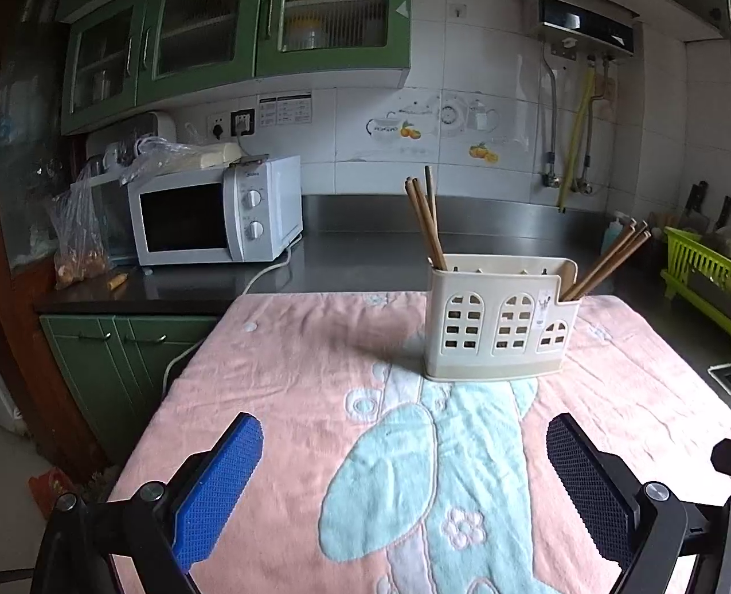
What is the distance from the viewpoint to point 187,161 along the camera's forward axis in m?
0.79

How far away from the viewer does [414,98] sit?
38.97 inches

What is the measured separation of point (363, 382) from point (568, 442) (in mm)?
349

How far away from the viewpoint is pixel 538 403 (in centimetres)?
37.0

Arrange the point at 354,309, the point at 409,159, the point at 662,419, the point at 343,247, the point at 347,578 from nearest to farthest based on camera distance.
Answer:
the point at 347,578 → the point at 662,419 → the point at 354,309 → the point at 343,247 → the point at 409,159

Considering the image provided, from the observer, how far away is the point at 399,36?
0.65 m

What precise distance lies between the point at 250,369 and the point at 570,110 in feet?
4.01

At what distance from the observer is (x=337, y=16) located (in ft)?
2.33

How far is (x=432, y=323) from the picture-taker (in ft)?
1.32

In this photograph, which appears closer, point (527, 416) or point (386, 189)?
point (527, 416)

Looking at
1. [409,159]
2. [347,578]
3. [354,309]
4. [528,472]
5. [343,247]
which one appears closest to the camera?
[347,578]

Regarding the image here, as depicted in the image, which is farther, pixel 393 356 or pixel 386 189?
pixel 386 189

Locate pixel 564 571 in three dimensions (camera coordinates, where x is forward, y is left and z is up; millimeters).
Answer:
(182, -151, -217)

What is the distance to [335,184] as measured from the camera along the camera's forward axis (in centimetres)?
111.9

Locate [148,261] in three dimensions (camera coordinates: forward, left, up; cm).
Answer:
(86.8, 61.9, 10.8)

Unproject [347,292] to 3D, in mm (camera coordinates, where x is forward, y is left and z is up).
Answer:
(700, 35, 10)

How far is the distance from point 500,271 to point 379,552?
34.5cm

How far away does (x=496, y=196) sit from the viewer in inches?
43.55

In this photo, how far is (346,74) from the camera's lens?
773mm

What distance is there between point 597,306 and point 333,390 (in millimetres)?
543

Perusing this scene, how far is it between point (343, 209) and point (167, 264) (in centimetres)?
57.8

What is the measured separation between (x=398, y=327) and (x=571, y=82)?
3.526ft

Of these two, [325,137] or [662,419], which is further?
[325,137]
